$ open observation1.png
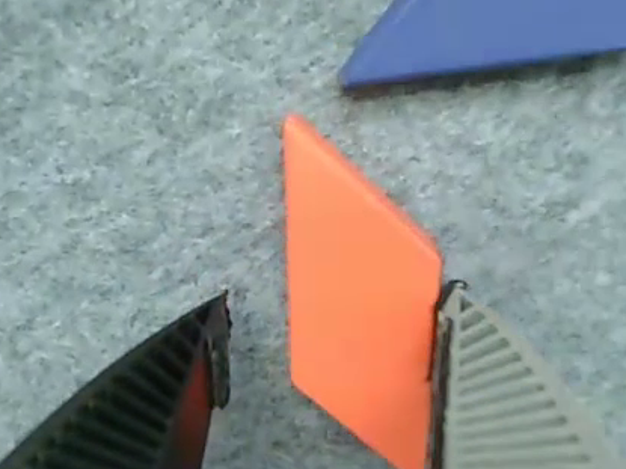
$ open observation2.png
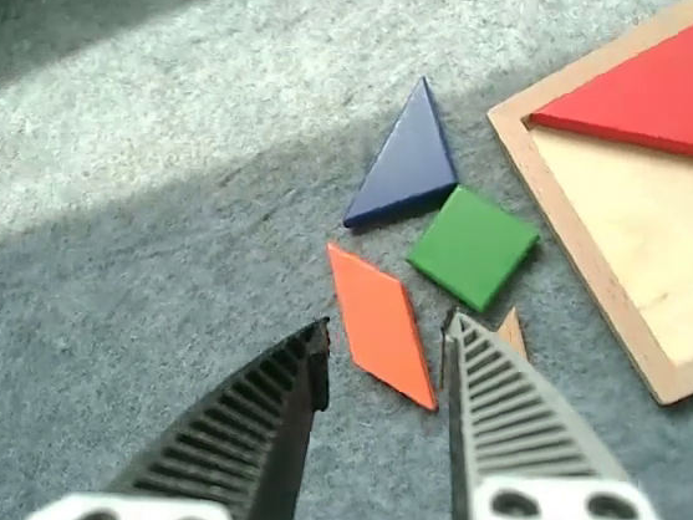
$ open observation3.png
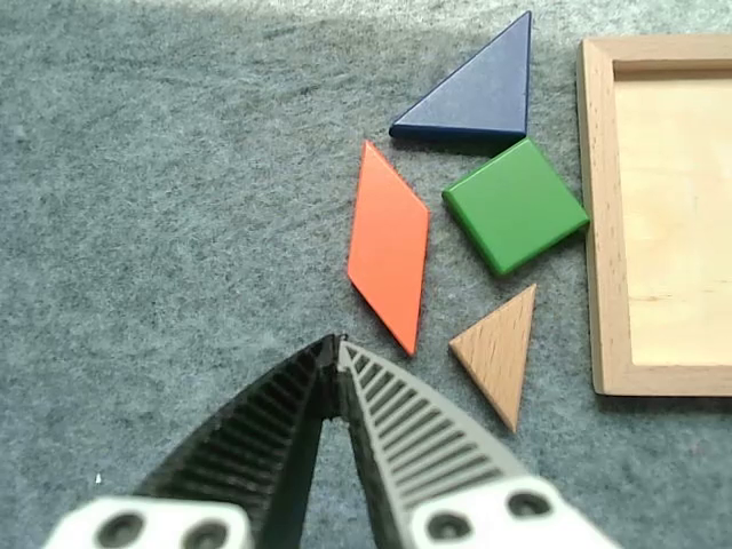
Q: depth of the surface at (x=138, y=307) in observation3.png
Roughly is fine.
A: That's 186 mm.
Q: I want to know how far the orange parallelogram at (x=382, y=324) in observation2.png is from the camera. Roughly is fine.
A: Close to 208 mm.
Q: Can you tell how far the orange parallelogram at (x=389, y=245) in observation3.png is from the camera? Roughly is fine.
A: Approximately 172 mm.
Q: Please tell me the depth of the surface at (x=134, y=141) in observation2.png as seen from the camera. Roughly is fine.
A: Around 266 mm.
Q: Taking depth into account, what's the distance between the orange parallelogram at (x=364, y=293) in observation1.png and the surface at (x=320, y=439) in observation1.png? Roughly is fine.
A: I'd say 41 mm.
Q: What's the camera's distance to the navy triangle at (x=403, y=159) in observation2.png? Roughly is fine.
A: Approximately 216 mm.
